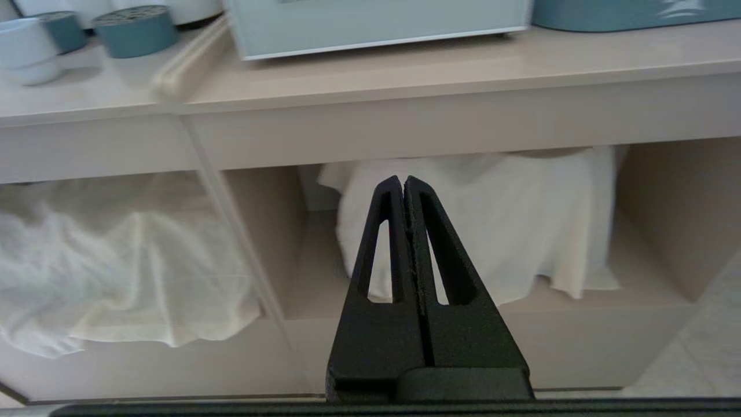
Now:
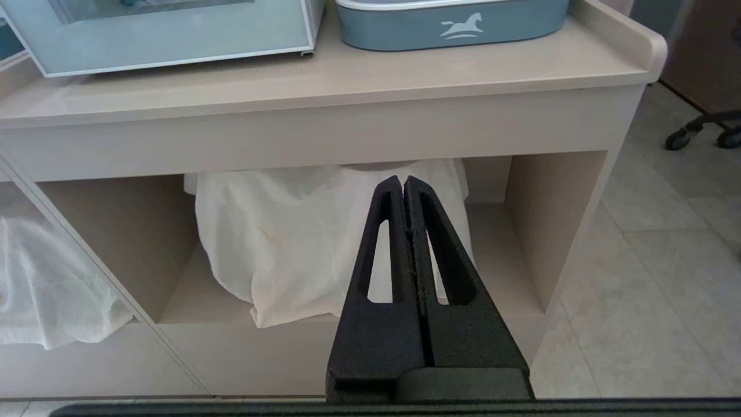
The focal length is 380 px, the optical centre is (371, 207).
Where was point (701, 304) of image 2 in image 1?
out of view
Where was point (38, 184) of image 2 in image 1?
[221, 172]
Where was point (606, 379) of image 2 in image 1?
[713, 373]
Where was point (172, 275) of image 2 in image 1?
[292, 270]
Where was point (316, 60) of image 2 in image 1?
[521, 42]
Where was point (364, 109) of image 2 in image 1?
[606, 87]
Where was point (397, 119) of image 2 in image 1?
[636, 98]
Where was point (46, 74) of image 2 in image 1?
[245, 56]
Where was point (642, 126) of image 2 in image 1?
hidden
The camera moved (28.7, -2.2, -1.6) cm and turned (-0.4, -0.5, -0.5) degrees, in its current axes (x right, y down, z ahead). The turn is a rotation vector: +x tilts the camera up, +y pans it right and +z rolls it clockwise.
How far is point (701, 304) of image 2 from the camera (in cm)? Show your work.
Match in image 1: out of view, so can't triangulate
Depth ~ 117.4 cm
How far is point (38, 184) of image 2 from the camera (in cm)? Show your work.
Match in image 1: (221, 172)
Lens distortion: small
Corrected for the turn = (221, 172) rotated by (0.4, 0.5, 0.5) degrees = (225, 168)
Shift in x = 225 - 38 = 187 px
Pixels from centre = 225 - 371 = -146 px
Depth = (focal length * move right - pixels from centre * move ahead) / shift = (380 * 28.7 - (-146) * (-1.6)) / 187 = (10906 - 233.6) / 187 = 10672.4 / 187 = 57.1 cm
